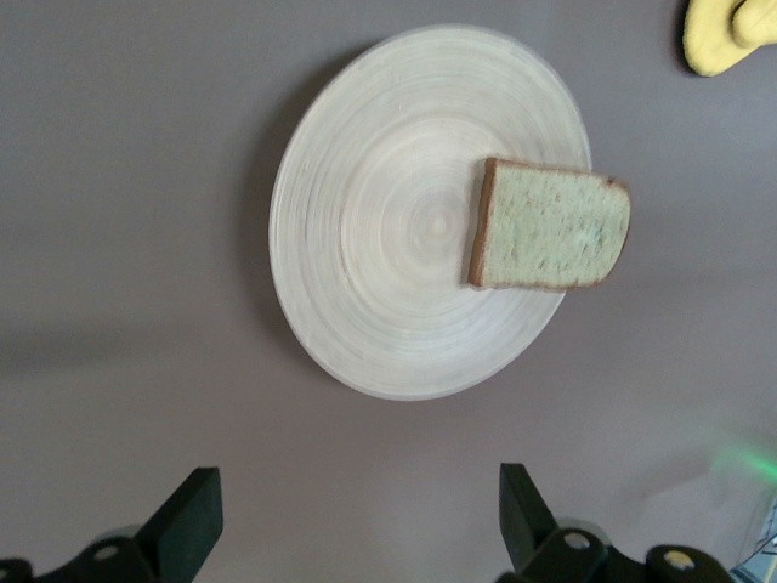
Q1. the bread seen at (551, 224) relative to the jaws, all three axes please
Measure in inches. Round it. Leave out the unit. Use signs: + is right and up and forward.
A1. [6, 4, 10]

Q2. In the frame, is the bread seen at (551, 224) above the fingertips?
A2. yes

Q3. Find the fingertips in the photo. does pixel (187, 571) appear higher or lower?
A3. lower

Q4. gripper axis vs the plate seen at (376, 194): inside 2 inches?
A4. no

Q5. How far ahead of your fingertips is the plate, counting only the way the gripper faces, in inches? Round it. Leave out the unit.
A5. 9

